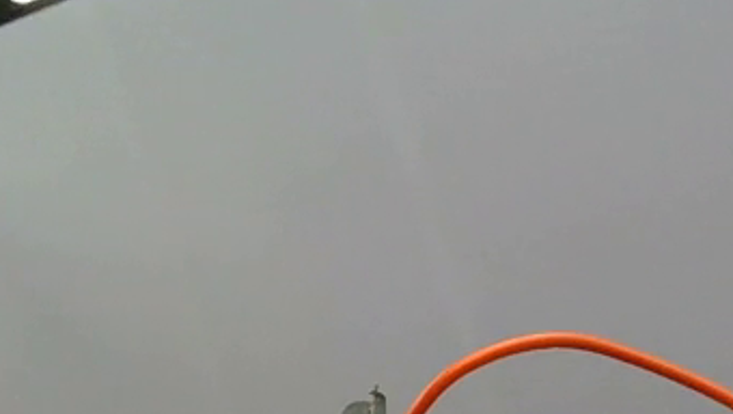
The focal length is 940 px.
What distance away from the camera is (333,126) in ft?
2.14

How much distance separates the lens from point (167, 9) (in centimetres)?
67.2

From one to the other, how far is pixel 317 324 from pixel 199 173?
0.14 m

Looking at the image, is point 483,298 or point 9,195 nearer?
point 483,298

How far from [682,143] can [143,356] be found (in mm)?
413

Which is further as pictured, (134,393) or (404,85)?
(134,393)

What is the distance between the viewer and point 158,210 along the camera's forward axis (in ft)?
2.25

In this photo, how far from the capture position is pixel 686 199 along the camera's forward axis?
1.968 ft

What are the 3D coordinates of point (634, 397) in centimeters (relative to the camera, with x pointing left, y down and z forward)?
(-18.3, 13.0, 62.0)

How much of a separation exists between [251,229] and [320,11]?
0.517ft

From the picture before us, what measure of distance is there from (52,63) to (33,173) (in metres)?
0.08

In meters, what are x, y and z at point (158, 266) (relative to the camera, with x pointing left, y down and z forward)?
(0.152, 0.045, 0.689)

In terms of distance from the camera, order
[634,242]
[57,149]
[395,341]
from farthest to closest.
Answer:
[57,149], [395,341], [634,242]

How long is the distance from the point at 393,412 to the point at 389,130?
19.9 cm

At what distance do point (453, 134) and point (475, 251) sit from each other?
0.262ft

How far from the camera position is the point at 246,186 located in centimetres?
66.9

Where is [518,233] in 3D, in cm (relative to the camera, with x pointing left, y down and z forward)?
(-10.3, 1.9, 62.9)

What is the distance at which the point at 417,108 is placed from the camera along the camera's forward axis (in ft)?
2.09

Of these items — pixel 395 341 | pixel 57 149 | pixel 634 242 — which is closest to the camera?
pixel 634 242

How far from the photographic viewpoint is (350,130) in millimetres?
649

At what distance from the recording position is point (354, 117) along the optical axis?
648 mm

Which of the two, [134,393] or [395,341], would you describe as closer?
[395,341]

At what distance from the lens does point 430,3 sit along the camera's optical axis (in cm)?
63.0
